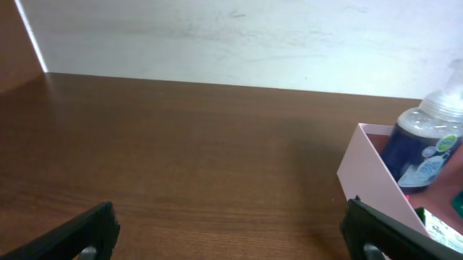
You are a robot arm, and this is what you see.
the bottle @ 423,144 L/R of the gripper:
right
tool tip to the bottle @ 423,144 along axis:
6in
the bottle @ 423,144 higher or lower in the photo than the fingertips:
higher
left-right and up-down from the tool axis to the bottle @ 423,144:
right by 8in, down by 2in
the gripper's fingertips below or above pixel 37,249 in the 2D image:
above
